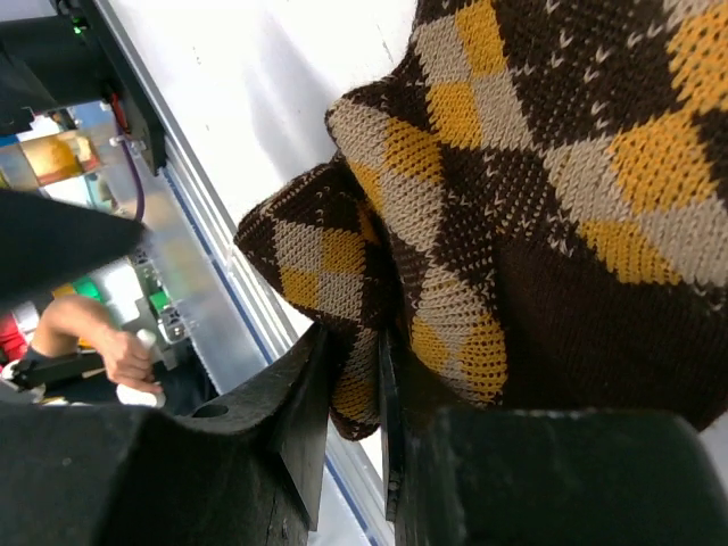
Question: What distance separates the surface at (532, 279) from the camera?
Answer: Its depth is about 8.6 centimetres.

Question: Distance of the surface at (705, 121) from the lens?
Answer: About 5.3 centimetres.

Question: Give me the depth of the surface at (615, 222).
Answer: Its depth is about 6.6 centimetres.

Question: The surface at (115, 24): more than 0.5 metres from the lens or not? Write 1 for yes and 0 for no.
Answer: 0

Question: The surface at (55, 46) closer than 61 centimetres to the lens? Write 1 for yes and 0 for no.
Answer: 1

